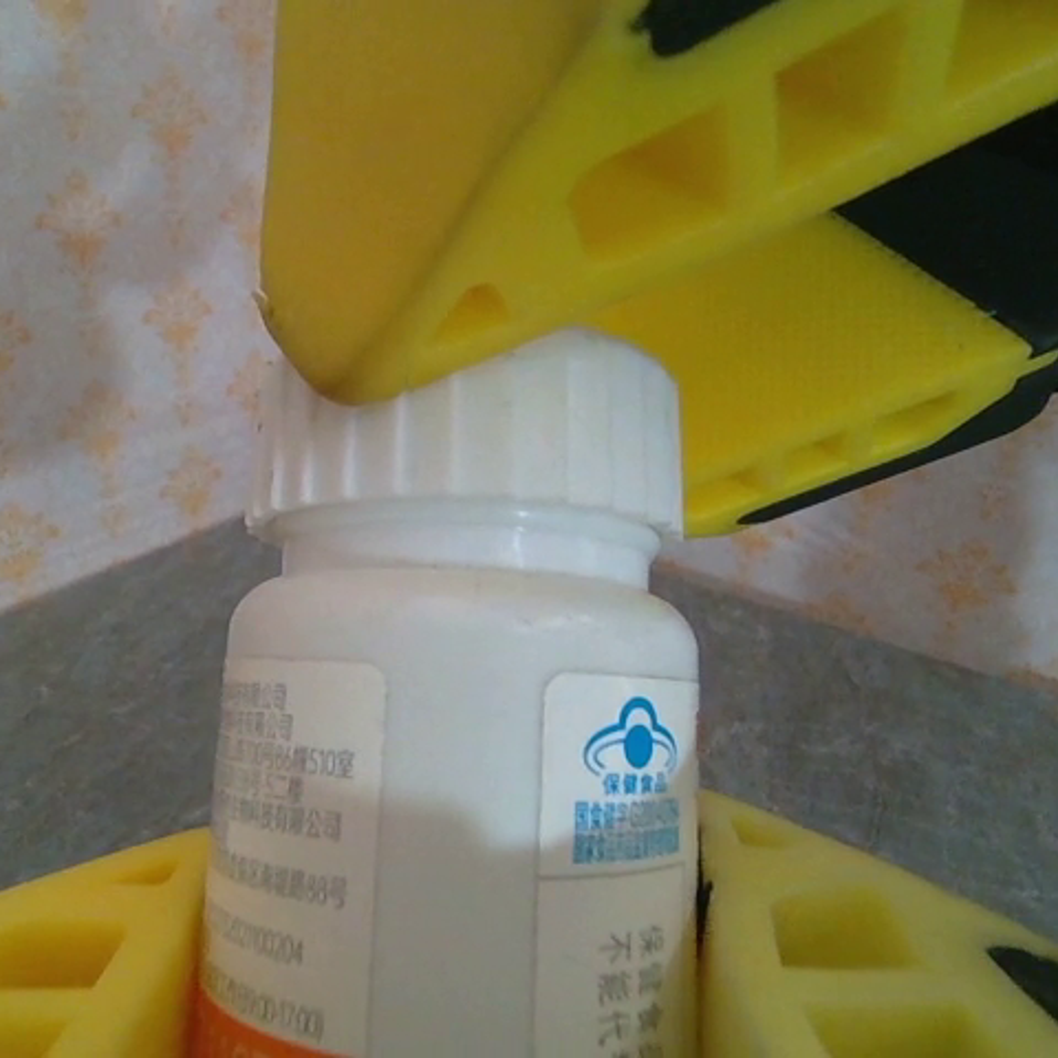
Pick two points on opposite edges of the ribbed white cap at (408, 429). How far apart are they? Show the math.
True span: about 3.6 cm
Endpoints: (262, 428), (680, 432)
Span in pixels = sqrt((680 - 262)^2 + (432 - 428)^2) = 418 px
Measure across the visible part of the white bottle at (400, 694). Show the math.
True span: about 3.8 cm
Endpoints: (225, 694), (695, 694)
Span in pixels = 695 - 225 = 470 px
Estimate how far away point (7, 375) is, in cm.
49.8
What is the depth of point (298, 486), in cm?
7.0
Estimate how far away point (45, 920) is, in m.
0.068
